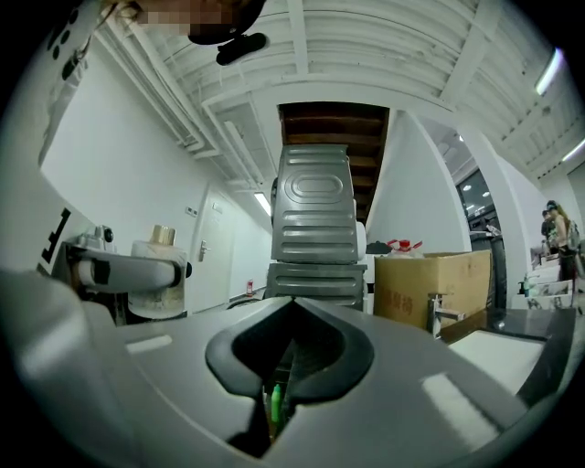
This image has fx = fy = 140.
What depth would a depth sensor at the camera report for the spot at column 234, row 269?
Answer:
Close to 287 cm.
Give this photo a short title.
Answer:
Fisheye view from a gripper indoors
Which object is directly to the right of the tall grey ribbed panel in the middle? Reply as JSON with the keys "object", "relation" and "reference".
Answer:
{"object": "cardboard box", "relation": "right of", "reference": "tall grey ribbed panel"}
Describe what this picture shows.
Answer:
A fisheye view past a grey and black gripper shows a white-walled room with a door, a grey ribbed panel, a brown box and people off to the right.
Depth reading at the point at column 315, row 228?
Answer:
Its depth is about 74 cm.
